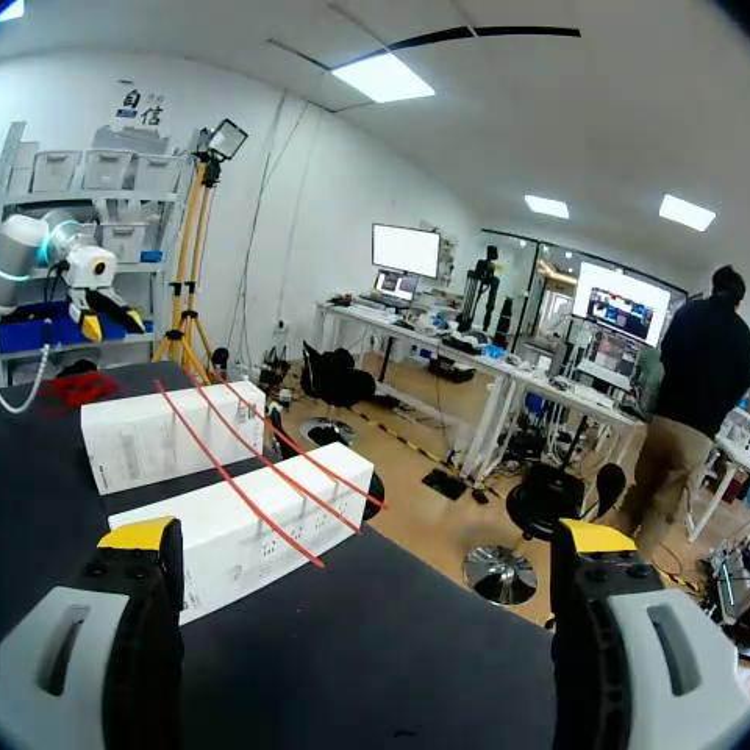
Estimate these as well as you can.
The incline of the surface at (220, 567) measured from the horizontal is 89°.
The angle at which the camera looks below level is 18°.
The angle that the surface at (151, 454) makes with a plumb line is 1°.
